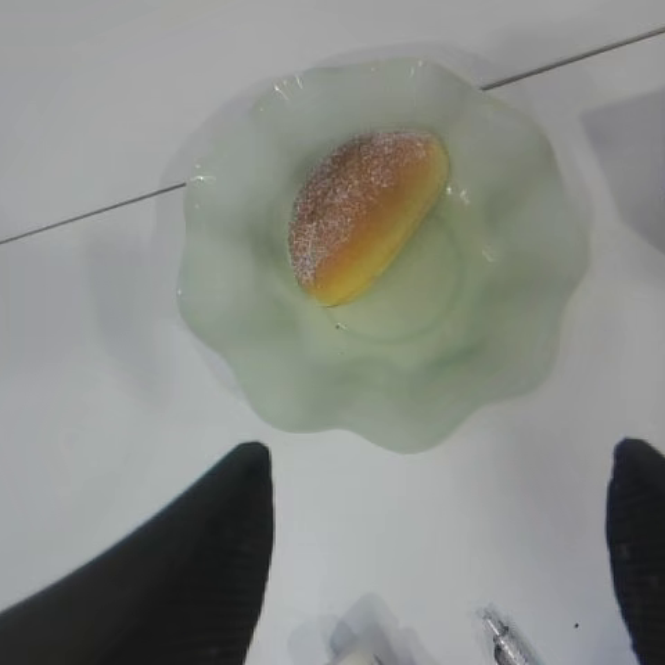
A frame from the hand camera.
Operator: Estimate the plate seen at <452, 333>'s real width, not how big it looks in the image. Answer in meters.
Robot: Around 0.215 meters.
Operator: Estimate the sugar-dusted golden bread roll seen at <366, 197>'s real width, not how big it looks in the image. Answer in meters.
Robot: Around 0.064 meters.
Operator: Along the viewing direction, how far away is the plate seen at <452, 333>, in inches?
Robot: Around 16.1 inches.
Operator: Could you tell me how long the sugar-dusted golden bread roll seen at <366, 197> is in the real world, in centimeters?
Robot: Around 10.9 centimeters.
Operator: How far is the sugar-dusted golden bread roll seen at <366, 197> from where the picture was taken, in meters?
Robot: Around 0.359 meters.
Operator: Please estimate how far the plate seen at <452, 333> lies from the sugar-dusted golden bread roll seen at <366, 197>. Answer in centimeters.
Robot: Around 10.1 centimeters.
